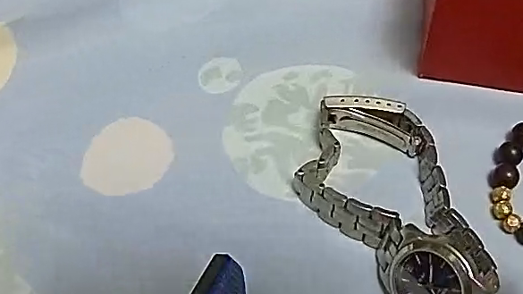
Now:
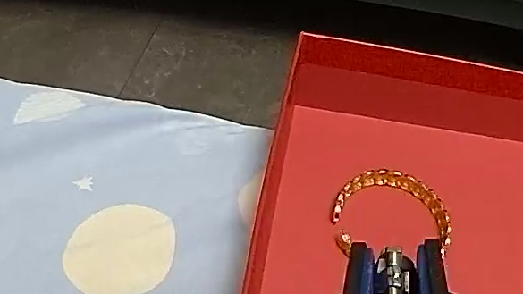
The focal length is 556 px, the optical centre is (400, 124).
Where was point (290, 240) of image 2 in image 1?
out of view
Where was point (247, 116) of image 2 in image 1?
out of view
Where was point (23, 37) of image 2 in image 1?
out of view
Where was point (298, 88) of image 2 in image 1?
out of view
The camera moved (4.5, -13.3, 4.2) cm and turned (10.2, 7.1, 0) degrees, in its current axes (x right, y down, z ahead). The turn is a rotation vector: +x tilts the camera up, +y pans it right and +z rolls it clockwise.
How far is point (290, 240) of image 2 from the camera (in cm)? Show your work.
Same point in image 1: out of view, so can't triangulate
Depth ~ 24.2 cm
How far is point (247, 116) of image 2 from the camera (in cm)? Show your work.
Same point in image 1: out of view, so can't triangulate
Depth ~ 83.9 cm
